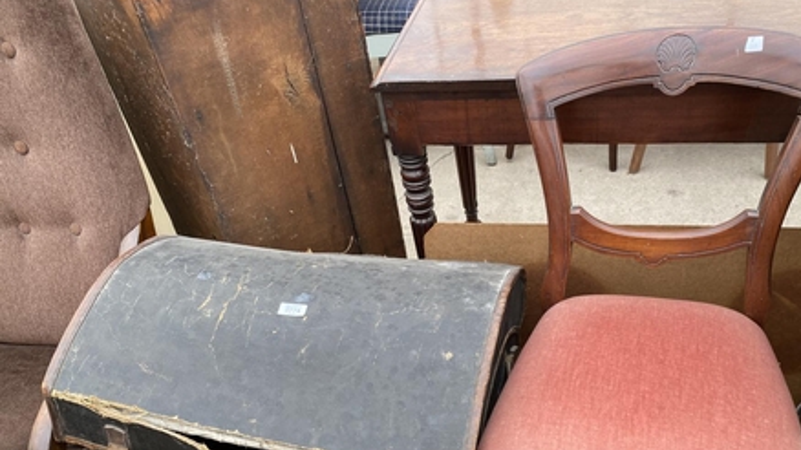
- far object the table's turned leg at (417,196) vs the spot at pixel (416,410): The table's turned leg at (417,196).
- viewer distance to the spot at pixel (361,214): 215 centimeters.
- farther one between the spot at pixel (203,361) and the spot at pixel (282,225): The spot at pixel (282,225).
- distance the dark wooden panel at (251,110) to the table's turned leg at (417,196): 36 centimeters.
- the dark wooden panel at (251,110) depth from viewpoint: 183 centimeters.
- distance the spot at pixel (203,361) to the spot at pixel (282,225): 62 centimeters.
